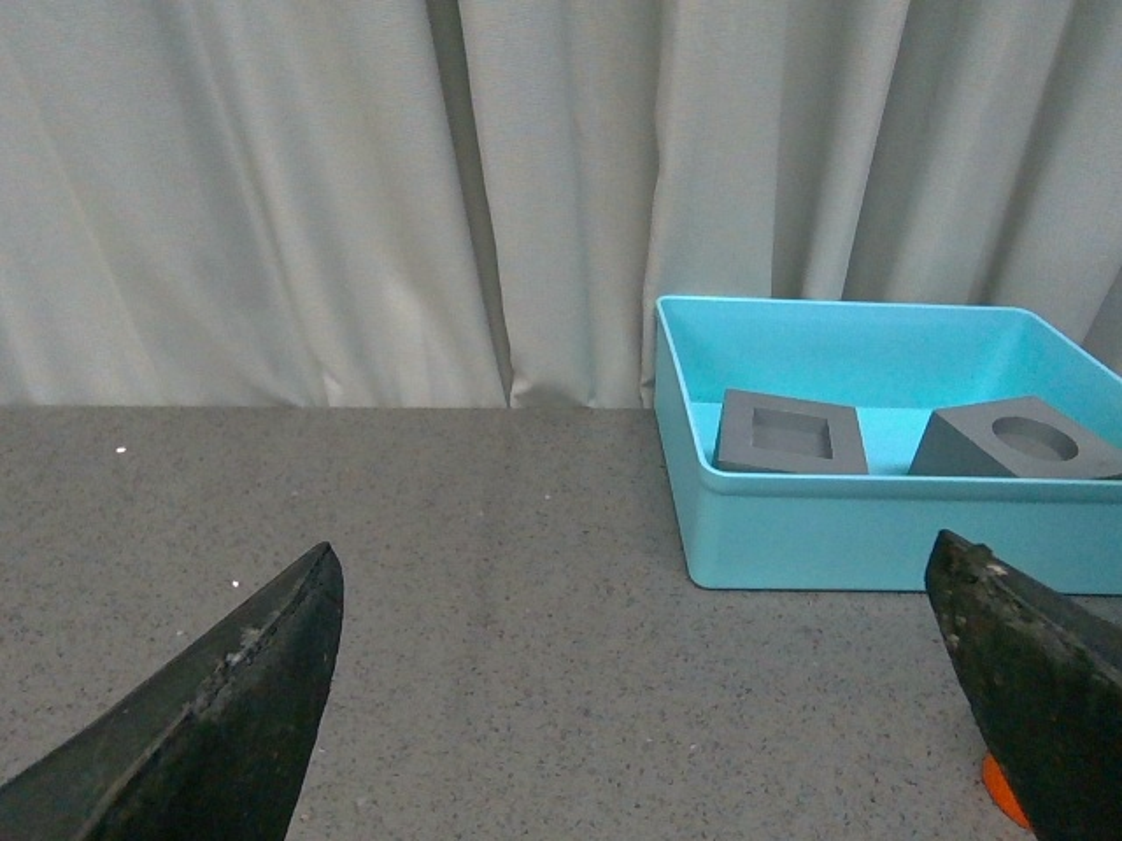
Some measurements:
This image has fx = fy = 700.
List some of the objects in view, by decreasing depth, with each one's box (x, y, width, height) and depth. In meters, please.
white curtain: [0, 0, 1122, 406]; 0.521 m
gray block: [910, 396, 212, 82]; 0.478 m
gray block: [715, 389, 153, 86]; 0.475 m
light blue plastic bin: [656, 296, 466, 298]; 0.409 m

